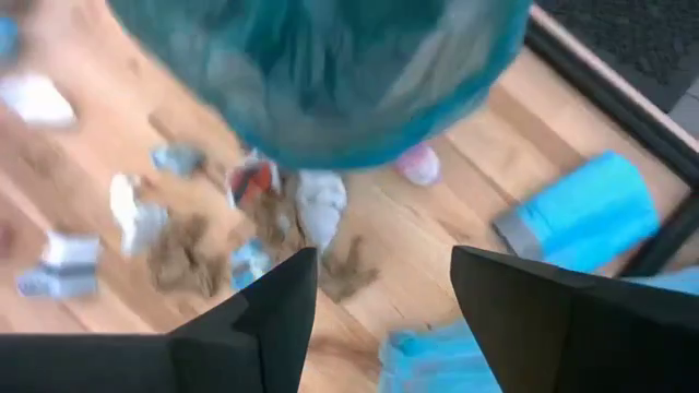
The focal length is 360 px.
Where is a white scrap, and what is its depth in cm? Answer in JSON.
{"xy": [30, 94], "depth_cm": 41.6}
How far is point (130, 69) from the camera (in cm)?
42.0
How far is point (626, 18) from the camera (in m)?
0.585
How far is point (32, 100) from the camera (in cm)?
41.4
